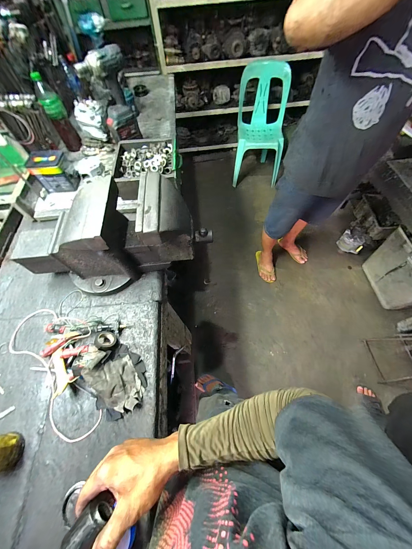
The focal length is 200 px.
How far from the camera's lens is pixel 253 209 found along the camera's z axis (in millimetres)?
2145

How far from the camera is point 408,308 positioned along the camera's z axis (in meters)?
1.37

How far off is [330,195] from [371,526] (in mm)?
1123

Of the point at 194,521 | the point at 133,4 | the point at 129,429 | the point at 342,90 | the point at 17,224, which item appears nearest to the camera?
the point at 194,521

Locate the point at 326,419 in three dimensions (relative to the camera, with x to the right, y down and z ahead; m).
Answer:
(0.135, 0.162, 0.229)

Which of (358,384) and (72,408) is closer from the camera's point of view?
(72,408)

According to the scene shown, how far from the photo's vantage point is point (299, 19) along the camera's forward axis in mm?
433

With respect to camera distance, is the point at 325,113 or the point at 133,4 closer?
the point at 325,113

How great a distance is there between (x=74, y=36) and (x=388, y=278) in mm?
2460

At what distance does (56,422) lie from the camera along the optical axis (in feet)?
1.71

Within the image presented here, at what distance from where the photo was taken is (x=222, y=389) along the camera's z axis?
3.819 feet

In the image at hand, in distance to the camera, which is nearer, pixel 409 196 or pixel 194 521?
pixel 194 521

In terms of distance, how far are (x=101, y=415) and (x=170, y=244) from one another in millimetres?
490

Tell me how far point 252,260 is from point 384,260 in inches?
37.06

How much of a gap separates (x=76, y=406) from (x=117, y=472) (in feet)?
1.17

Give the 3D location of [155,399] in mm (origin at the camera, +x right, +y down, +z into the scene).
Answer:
(-135, 336, 545)

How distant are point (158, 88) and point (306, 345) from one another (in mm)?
1916

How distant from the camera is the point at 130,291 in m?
0.68

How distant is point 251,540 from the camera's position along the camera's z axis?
166 millimetres

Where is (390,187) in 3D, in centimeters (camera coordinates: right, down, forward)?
(124.8, -59.1, 139.2)

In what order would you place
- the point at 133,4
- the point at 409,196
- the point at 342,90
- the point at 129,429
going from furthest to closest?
the point at 133,4 > the point at 409,196 > the point at 342,90 > the point at 129,429

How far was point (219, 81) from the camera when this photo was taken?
2010 millimetres

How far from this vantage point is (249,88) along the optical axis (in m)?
2.08
